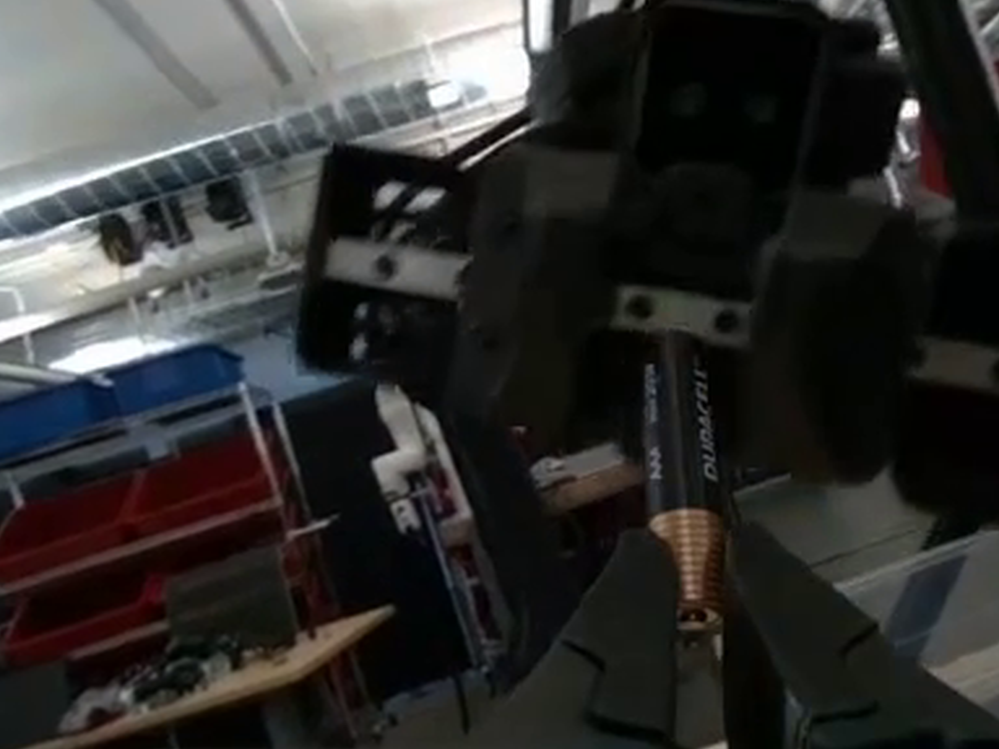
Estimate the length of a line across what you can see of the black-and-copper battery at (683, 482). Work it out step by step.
Real size ≈ 1.1 cm
Edges: (645, 485), (726, 480)
Apparent size = √((726 − 645)² + (485 − 480)²) = 81 px
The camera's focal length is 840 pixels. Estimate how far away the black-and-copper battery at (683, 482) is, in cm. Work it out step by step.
Depth = focal length × real size ÷ apparent size = 840 × 1.1 ÷ 81 = 11.4 cm
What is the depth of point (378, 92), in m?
3.484
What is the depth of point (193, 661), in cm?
239.0
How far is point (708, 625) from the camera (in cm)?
8.8
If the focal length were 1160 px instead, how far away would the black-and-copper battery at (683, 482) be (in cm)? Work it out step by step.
Depth = focal length × real size ÷ apparent size = 1160 × 1.1 ÷ 81 = 15.8 cm
